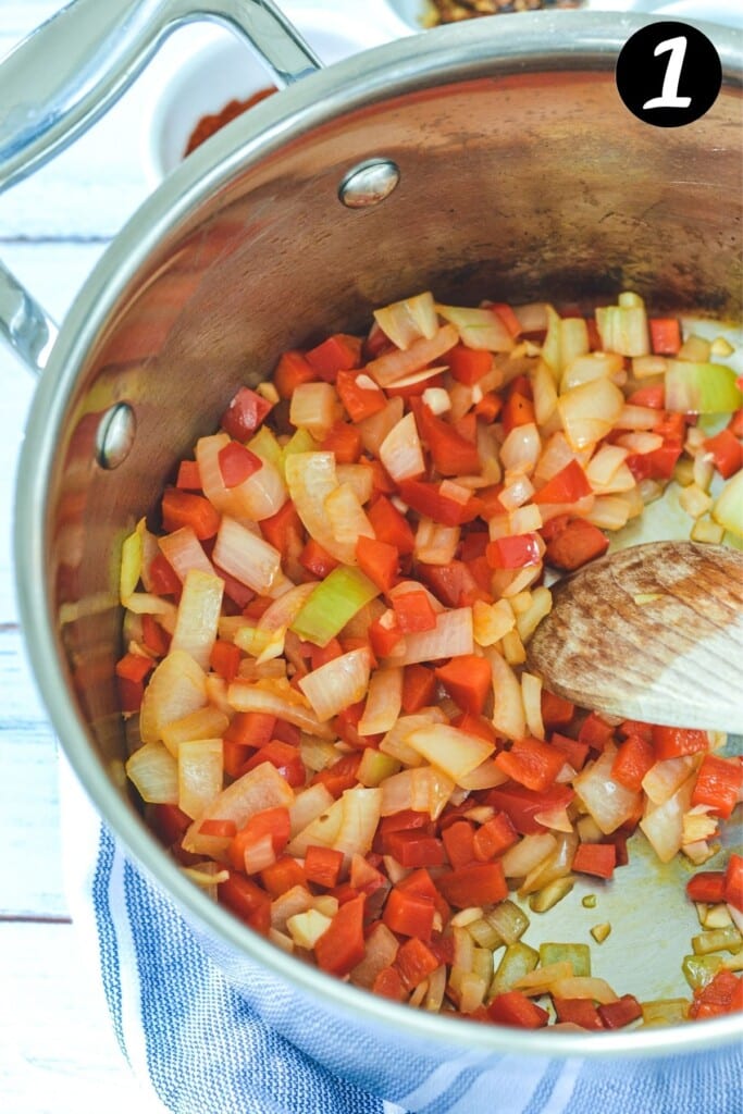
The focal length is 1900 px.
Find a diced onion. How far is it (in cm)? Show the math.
Pixel: (171, 694)
Endpoints: (143, 741), (193, 658)
Apparent size = sqrt((193 - 143)^2 + (741 - 658)^2) = 97 px
Physical size ≈ 2.3 cm
Distance = focal length * physical size / apparent size = 1900 * 2.3 / 97 = 45.1 cm
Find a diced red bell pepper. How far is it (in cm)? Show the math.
Pixel: (528, 803)
Endpoints: (488, 803), (570, 801)
Apparent size = sqrt((570 - 488)^2 + (803 - 801)^2) = 82 px
Physical size ≈ 2.0 cm
Distance = focal length * physical size / apparent size = 1900 * 2.0 / 82 = 46.3 cm
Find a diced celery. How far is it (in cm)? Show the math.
Pixel: (333, 604)
Endpoints: (299, 638), (363, 573)
Apparent size = sqrt((363 - 299)^2 + (638 - 573)^2) = 91 px
Physical size ≈ 2.2 cm
Distance = focal length * physical size / apparent size = 1900 * 2.2 / 91 = 45.9 cm
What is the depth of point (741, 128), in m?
0.442
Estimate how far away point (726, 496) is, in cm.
49.0
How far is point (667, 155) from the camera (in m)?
0.457
